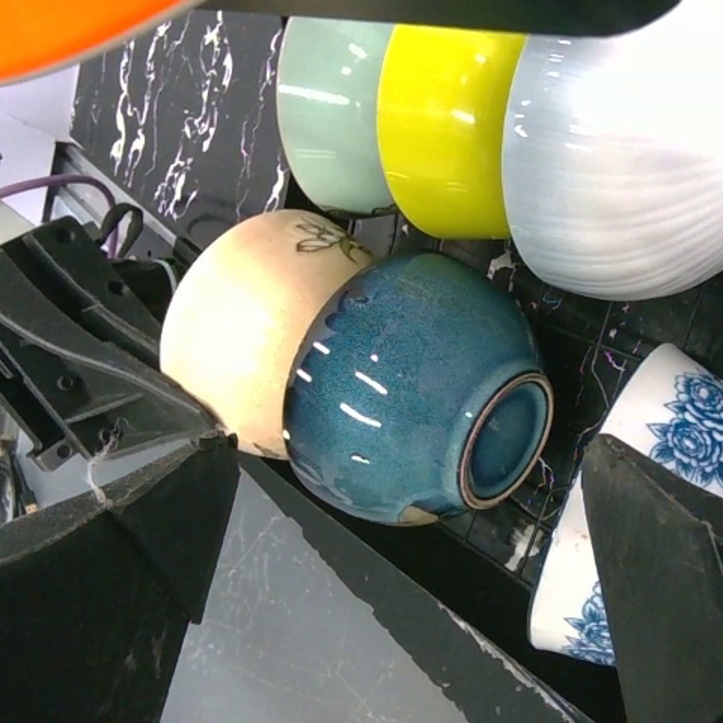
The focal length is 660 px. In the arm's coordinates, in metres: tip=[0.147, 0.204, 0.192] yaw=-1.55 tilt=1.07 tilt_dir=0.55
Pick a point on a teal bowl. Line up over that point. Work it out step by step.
Teal bowl: at (333, 48)
Where the gripper would land: (692, 403)
Offset right in the image: about -0.095 m
Offset up in the image: about 0.141 m
Image right, in the arm's axes = (cos(yaw), sin(yaw)) = (cos(-1.55), sin(-1.55)) = (0.021, -1.000)
Image up, in the arm's axes = (-sin(yaw), cos(yaw)) = (1.000, 0.021)
Move = offset right * image right + offset up * image up = -0.095 * (0.021, -1.000) + 0.141 * (1.000, 0.021) = (0.139, 0.098) m
Goal = tip + move = (0.147, 0.204) + (0.139, 0.098) = (0.286, 0.302) m
Length of the move = sqrt(0.139^2 + 0.098^2) = 0.170 m
Lined up before the move (within 0.02 m)? 0.170 >= 0.02, so no
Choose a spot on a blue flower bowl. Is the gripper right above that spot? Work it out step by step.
Blue flower bowl: at (417, 402)
Where the gripper would land: (692, 403)
Offset right in the image: about -0.060 m
Offset up in the image: about 0.004 m
Image right, in the arm's axes = (cos(yaw), sin(yaw)) = (cos(-1.55), sin(-1.55)) = (0.021, -1.000)
Image up, in the arm's axes = (-sin(yaw), cos(yaw)) = (1.000, 0.021)
Move = offset right * image right + offset up * image up = -0.060 * (0.021, -1.000) + 0.004 * (1.000, 0.021) = (0.003, 0.060) m
Goal = tip + move = (0.147, 0.204) + (0.003, 0.060) = (0.150, 0.264) m
Length of the move = sqrt(0.003^2 + 0.060^2) = 0.060 m
Lined up (within 0.02 m)? 0.060 >= 0.02, so no
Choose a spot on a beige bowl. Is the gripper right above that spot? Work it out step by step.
Beige bowl: at (267, 274)
Where the gripper would land: (692, 403)
Offset right in the image: about -0.119 m
Offset up in the image: about 0.053 m
Image right, in the arm's axes = (cos(yaw), sin(yaw)) = (cos(-1.55), sin(-1.55)) = (0.021, -1.000)
Image up, in the arm's axes = (-sin(yaw), cos(yaw)) = (1.000, 0.021)
Move = offset right * image right + offset up * image up = -0.119 * (0.021, -1.000) + 0.053 * (1.000, 0.021) = (0.051, 0.120) m
Goal = tip + move = (0.147, 0.204) + (0.051, 0.120) = (0.198, 0.324) m
Length of the move = sqrt(0.051^2 + 0.120^2) = 0.130 m
Lined up (within 0.02 m)? 0.130 >= 0.02, so no
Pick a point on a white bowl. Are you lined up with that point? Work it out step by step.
White bowl: at (671, 119)
Where the gripper would land: (692, 403)
Offset right in the image: about 0.036 m, ignoring height (the point only appears left of the landing spot because of the viewpoint)
Offset up in the image: about 0.083 m
Image right, in the arm's axes = (cos(yaw), sin(yaw)) = (cos(-1.55), sin(-1.55)) = (0.021, -1.000)
Image up, in the arm's axes = (-sin(yaw), cos(yaw)) = (1.000, 0.021)
Move = offset right * image right + offset up * image up = 0.036 * (0.021, -1.000) + 0.083 * (1.000, 0.021) = (0.084, -0.034) m
Goal = tip + move = (0.147, 0.204) + (0.084, -0.034) = (0.231, 0.170) m
Length of the move = sqrt(0.084^2 + (-0.034)^2) = 0.091 m
Lined up (within 0.02 m)? 0.091 >= 0.02, so no
